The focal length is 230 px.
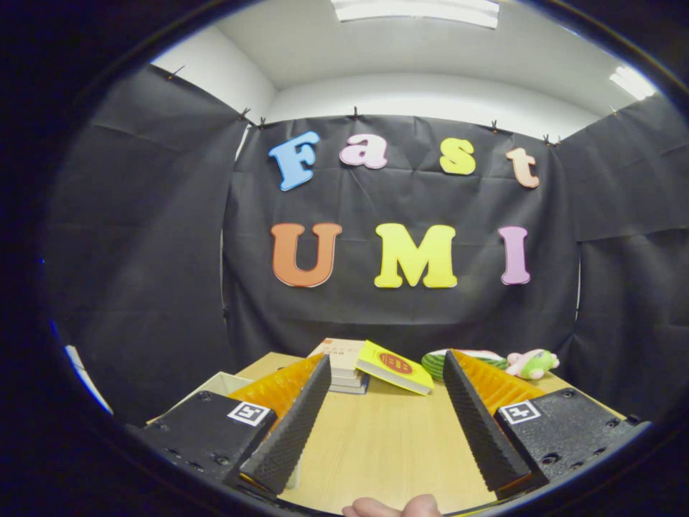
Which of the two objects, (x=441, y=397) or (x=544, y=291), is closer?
(x=441, y=397)

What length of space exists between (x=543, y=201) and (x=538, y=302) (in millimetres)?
582

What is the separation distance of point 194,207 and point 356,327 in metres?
0.974

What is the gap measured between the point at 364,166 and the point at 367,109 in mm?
499

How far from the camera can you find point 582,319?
0.656 meters

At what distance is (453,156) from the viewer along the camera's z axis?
0.949m

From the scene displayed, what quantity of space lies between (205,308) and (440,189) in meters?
1.251

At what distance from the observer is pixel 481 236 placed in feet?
2.905

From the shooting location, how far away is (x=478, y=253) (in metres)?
0.880

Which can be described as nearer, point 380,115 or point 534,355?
point 534,355

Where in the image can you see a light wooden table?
(386, 444)

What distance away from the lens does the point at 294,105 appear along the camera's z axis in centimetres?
119.9

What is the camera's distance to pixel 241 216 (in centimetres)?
105.9

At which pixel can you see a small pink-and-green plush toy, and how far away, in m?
(532, 363), 0.506 m

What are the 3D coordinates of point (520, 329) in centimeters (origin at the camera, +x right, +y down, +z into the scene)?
(77.4, 36.6, 79.2)

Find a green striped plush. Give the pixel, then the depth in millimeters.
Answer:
[437, 359], 669 millimeters

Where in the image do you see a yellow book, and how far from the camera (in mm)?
(395, 368), 614 mm

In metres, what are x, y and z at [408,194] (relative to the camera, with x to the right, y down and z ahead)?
(0.266, -0.320, 0.961)

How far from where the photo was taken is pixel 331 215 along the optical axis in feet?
3.340

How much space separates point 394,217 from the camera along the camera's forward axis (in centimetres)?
96.2
